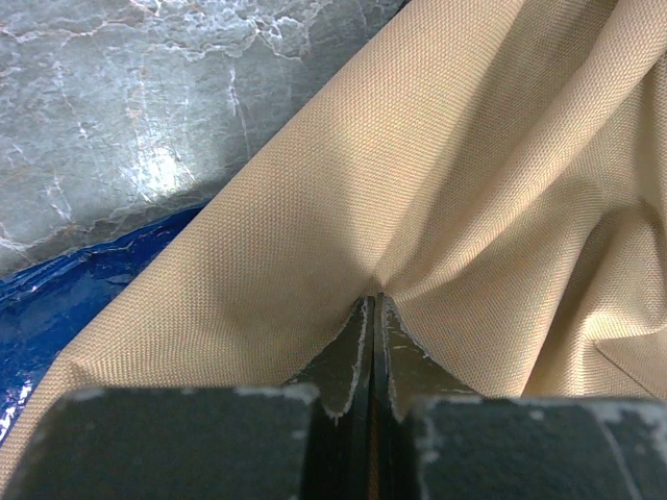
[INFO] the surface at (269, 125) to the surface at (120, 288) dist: 6 cm
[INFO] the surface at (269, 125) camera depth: 13 cm
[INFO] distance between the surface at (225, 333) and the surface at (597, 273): 11 cm
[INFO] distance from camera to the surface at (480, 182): 13 cm
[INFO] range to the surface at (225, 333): 12 cm
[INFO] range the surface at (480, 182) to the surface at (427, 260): 3 cm
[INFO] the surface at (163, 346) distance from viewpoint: 11 cm
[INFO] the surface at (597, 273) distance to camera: 13 cm
